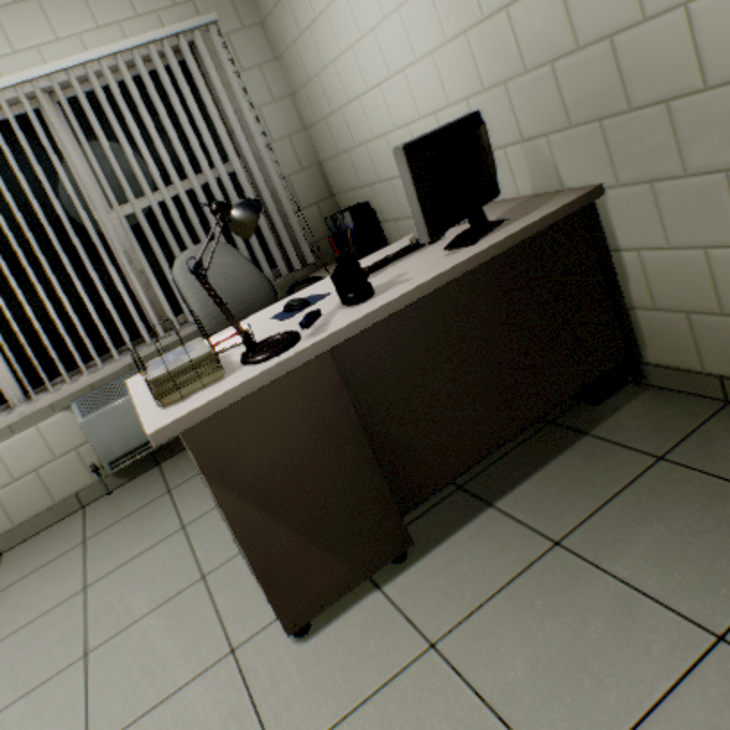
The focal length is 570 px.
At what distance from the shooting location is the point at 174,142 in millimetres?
3361

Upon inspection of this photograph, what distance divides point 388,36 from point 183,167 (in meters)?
1.70

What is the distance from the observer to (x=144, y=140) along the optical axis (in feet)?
11.6

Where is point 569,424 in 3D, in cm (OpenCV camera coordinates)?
(82, 23, 245)

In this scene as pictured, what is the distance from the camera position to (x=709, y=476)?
192cm

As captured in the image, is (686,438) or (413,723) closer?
(413,723)

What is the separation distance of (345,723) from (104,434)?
244cm

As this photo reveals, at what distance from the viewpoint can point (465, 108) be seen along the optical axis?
2.50 meters

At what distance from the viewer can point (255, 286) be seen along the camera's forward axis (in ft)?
10.3

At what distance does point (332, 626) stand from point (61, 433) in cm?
236

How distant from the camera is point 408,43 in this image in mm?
2583

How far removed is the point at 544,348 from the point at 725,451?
2.12ft

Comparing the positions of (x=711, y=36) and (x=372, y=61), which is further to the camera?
(x=372, y=61)

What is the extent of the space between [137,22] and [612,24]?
2831 millimetres

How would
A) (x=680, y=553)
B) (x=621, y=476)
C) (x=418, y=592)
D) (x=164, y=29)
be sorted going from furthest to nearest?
(x=164, y=29)
(x=621, y=476)
(x=418, y=592)
(x=680, y=553)

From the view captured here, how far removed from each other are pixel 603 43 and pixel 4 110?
3.05m

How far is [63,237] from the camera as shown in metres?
3.43

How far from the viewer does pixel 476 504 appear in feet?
7.26

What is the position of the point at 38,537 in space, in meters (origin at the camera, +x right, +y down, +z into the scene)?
(-1.96, 1.02, 3.44)

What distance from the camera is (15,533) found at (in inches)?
135

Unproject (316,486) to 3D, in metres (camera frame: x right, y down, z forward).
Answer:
(-0.16, 0.38, 1.86)

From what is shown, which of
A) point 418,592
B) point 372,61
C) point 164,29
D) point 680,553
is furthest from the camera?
point 164,29

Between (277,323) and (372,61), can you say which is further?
(372,61)
